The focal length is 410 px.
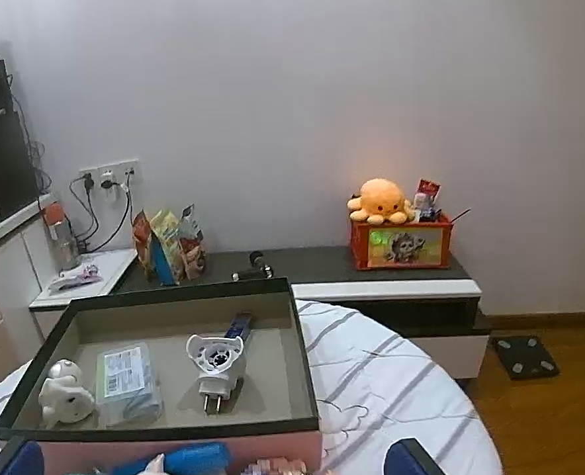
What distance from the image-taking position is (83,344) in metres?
0.455

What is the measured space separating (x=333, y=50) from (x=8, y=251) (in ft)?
4.085

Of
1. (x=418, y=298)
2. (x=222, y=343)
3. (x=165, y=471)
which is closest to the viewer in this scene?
(x=165, y=471)

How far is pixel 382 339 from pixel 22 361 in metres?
1.186

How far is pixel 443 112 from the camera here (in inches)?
52.77

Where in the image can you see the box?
[299, 366]

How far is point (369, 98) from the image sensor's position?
132.9cm

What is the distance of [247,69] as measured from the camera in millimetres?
1288

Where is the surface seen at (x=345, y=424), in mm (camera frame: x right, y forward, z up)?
(51, 333, -161)

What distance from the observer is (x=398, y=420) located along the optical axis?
332 mm

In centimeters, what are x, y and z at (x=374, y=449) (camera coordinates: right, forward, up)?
(7.5, 30.3, -17.0)

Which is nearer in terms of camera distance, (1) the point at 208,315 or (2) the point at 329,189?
(1) the point at 208,315

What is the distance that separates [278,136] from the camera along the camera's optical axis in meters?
1.373

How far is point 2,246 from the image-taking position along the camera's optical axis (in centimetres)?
105.2

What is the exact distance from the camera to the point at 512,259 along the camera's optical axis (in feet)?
5.006

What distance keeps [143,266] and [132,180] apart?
1.079ft

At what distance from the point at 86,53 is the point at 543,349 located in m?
2.104

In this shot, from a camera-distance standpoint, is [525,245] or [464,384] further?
[525,245]
